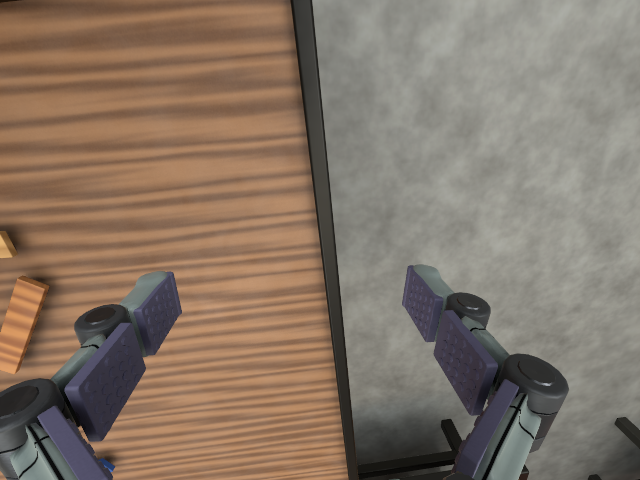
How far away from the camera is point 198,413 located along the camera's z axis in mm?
482

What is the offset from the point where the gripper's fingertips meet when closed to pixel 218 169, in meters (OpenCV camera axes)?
(-0.103, -0.102, 0.189)

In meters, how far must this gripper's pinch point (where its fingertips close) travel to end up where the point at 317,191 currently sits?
0.21

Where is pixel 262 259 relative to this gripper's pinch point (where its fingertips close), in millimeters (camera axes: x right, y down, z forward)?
(-63, 3, 238)

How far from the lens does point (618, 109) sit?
3.818 ft

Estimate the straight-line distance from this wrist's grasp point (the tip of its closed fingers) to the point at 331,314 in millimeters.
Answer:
282

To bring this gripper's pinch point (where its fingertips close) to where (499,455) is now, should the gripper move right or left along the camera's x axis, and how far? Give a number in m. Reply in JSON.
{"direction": "right", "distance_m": 0.050}

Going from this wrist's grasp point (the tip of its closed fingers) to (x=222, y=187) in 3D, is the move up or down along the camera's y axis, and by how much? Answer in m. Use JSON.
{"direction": "up", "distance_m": 0.083}

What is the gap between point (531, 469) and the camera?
87.01 inches

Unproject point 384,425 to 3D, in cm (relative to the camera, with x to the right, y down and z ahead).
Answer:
(41.4, 119.2, 185.7)

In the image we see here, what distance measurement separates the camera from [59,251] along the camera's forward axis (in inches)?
13.79

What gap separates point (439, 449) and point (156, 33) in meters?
2.59

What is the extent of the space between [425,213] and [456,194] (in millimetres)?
151

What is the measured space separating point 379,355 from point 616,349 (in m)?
1.46

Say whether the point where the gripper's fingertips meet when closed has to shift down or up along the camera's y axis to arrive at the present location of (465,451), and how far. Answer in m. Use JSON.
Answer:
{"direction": "down", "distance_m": 0.022}

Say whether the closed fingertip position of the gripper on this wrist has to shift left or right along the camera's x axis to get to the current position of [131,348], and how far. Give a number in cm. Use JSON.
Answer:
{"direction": "left", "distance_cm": 5.0}

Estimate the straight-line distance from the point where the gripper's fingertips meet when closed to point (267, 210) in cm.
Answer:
22.6

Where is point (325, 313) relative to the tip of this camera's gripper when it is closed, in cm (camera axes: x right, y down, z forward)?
(2.0, 8.4, 28.2)

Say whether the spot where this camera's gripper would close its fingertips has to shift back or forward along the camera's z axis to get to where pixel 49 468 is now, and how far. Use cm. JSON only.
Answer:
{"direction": "back", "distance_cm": 8.0}

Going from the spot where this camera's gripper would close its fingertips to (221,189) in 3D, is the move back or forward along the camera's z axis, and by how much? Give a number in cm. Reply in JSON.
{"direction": "forward", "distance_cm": 19.8}
